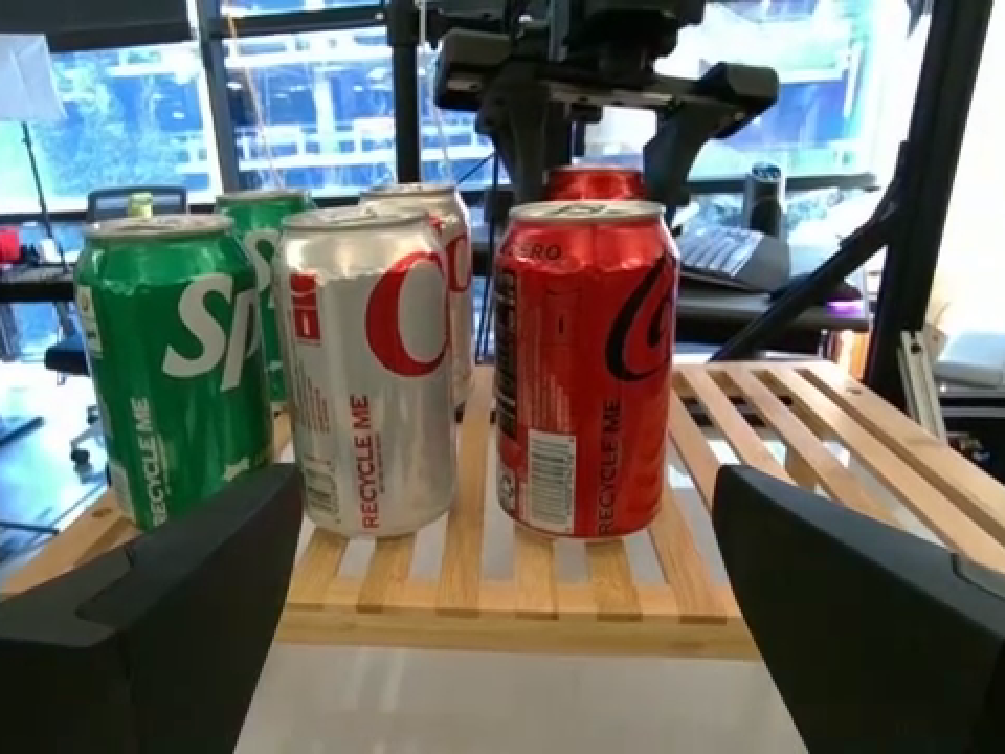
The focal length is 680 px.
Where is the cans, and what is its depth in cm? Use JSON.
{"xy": [373, 367], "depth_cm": 23.7}
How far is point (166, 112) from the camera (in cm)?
336.4
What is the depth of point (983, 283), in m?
2.260
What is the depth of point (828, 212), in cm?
309.2
